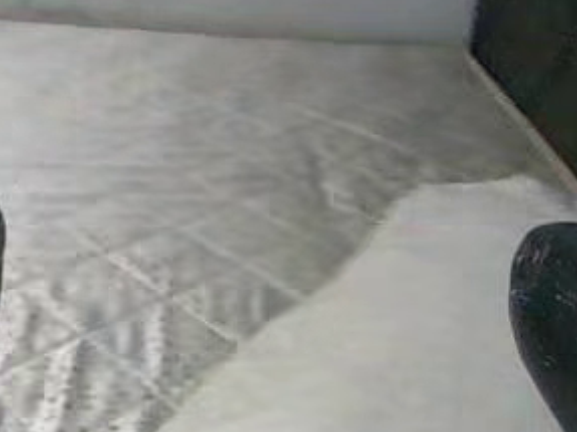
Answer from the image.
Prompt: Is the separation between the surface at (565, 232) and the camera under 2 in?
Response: No

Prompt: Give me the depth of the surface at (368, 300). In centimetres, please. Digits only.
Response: 55.0

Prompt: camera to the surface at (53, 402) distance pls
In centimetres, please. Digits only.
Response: 63.3

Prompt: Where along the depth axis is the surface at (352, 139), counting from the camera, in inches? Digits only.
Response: 44.0

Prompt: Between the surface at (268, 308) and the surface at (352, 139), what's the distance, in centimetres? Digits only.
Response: 40.5

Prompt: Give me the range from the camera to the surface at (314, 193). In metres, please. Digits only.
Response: 0.975

